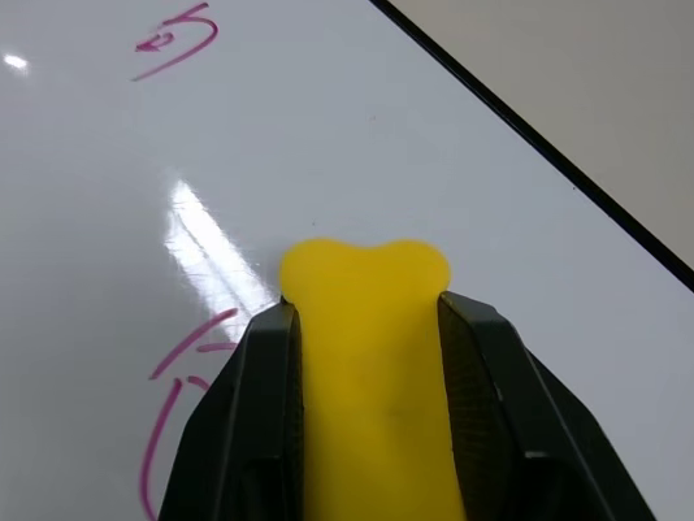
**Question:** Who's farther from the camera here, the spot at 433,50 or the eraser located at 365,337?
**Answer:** The spot at 433,50

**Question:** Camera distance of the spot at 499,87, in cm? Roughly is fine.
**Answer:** 16cm

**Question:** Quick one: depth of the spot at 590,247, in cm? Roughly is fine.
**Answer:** 14cm

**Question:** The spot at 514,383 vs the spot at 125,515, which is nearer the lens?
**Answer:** The spot at 514,383

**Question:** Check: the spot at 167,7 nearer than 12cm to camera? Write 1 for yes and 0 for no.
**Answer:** 0

